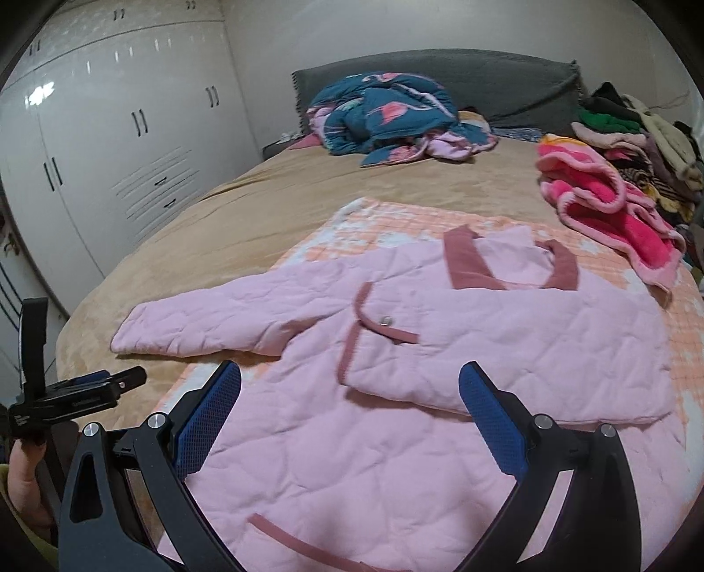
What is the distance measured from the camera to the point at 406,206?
61.6 cm

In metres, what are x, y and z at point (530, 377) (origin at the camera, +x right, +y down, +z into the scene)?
(0.163, 0.080, 0.195)

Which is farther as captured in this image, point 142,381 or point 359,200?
point 359,200

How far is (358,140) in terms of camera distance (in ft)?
3.833

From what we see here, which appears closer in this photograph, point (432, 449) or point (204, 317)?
point (432, 449)

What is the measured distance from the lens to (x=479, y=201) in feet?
1.976

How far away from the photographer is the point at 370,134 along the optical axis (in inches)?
37.97

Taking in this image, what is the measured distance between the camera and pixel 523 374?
201mm

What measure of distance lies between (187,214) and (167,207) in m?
1.102

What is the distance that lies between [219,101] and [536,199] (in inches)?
103.71

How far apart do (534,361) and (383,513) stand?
189 mm

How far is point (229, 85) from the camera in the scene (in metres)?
1.863

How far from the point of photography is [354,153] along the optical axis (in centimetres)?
120.3

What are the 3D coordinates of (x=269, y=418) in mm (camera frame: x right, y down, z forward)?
(-82, 129, 239)

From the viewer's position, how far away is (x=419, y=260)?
0.393 m

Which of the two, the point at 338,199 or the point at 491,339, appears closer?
the point at 491,339

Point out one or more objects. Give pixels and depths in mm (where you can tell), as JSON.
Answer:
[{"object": "teal patterned garment", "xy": [387, 115], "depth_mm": 909}, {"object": "pink fleece", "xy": [607, 207]}, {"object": "pale pink quilted jacket", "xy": [440, 423], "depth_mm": 216}]

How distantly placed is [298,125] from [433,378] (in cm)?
251.4
